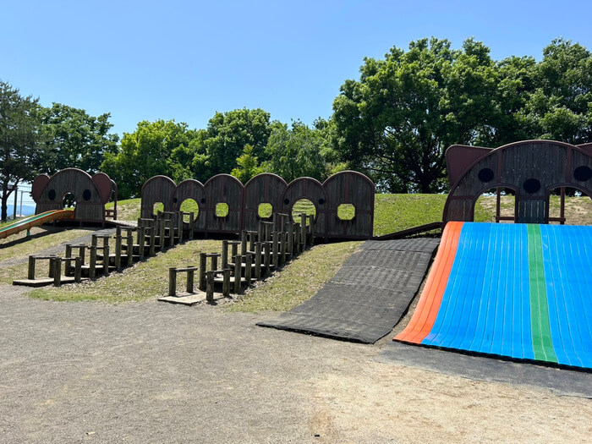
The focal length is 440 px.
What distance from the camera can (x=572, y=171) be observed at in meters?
15.1

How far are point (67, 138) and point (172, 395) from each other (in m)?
47.7

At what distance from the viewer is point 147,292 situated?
12.0m

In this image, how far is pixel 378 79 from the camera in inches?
1310

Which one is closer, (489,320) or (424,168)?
(489,320)

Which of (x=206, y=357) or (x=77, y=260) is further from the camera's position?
(x=77, y=260)

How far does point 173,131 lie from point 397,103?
29.6 meters

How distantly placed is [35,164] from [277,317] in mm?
40534

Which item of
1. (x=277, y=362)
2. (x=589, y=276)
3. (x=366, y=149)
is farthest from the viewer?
(x=366, y=149)

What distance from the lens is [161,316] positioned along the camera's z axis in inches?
364

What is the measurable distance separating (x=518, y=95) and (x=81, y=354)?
3425cm

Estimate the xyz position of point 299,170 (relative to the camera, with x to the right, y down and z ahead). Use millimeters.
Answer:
(321, -4347, 37156)

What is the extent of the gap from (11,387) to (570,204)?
25.5m

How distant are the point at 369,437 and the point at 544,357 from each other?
4.28m

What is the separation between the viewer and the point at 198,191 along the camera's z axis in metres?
20.8

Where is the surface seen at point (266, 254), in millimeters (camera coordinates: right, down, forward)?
(-862, 975, 13031)

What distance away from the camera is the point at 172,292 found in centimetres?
1132

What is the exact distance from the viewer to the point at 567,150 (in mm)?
15141

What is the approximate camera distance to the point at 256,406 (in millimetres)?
4762

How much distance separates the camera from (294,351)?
22.9ft

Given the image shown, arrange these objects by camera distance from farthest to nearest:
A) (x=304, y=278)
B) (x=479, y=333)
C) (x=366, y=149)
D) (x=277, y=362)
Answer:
(x=366, y=149), (x=304, y=278), (x=479, y=333), (x=277, y=362)

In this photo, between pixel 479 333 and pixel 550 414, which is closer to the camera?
pixel 550 414

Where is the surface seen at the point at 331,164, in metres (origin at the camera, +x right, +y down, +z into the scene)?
(3.07, -4.92, 37.69)
